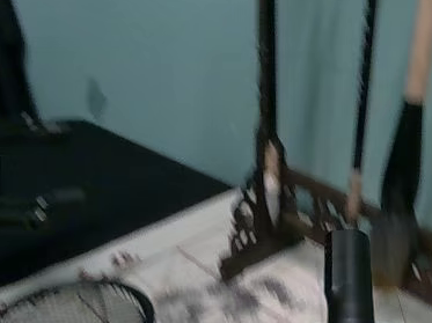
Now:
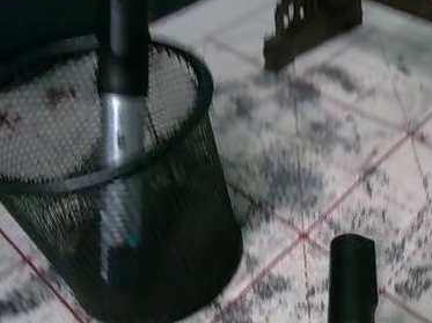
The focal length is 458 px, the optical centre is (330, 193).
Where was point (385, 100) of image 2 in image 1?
[312, 315]
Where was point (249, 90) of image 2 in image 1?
[202, 298]
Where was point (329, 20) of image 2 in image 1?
[275, 241]
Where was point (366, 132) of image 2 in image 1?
out of view
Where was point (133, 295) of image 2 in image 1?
out of view
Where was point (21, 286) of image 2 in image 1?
out of view
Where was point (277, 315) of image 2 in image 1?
out of view
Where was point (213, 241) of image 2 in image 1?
out of view
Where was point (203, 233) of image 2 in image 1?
out of view
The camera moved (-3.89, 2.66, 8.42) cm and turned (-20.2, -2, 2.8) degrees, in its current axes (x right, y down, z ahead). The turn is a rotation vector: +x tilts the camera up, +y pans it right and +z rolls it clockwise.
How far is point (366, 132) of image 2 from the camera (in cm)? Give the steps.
Match in image 1: out of view, so can't triangulate
Estimated depth: about 28.9 cm
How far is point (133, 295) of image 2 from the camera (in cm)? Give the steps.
Match in image 1: out of view, so can't triangulate
Estimated depth: about 18.2 cm
